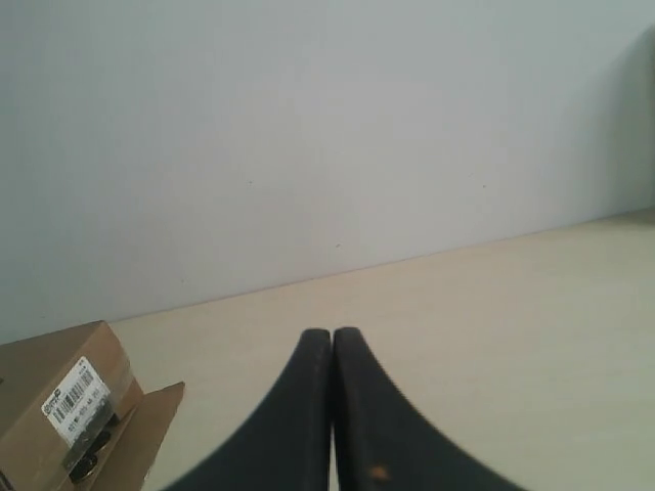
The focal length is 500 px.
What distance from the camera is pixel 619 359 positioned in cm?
42.2

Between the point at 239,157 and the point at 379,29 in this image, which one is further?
the point at 239,157

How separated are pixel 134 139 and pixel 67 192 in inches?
5.30

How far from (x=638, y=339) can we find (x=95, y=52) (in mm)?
665

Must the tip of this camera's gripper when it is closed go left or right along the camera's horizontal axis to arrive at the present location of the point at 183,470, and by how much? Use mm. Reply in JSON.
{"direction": "left", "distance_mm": 125}

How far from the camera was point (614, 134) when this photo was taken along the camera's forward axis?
628 millimetres

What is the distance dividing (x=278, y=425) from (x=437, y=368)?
0.425m

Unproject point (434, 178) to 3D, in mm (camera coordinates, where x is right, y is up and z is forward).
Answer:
(143, 62, 666)

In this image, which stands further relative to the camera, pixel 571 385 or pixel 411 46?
pixel 411 46

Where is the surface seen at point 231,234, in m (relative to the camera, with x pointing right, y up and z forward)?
(-0.135, -0.014, 0.722)

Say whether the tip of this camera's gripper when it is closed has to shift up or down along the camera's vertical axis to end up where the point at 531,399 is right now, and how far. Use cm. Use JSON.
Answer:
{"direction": "down", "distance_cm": 10.6}

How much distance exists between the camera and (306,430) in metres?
0.075

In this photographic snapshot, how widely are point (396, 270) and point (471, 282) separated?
0.115m

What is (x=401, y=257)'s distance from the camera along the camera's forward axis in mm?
717

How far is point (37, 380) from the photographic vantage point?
440 millimetres

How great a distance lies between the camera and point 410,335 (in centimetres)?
53.7

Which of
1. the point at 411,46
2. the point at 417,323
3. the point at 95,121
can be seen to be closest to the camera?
the point at 417,323

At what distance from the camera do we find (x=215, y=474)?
64 millimetres

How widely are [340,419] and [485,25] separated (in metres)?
0.590

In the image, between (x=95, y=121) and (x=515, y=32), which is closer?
(x=515, y=32)

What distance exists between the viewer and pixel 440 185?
670mm

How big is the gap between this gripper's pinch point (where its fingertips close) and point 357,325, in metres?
0.474

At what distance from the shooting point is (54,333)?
1.728 feet

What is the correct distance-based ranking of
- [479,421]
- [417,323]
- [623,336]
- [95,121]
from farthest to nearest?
[95,121] > [417,323] > [623,336] > [479,421]

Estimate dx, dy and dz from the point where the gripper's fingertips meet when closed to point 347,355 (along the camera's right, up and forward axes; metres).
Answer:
(0.003, 0.008, -0.020)

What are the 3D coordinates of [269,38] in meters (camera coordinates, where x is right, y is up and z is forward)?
(-0.068, 0.225, 0.610)

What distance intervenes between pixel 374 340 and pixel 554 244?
272 mm
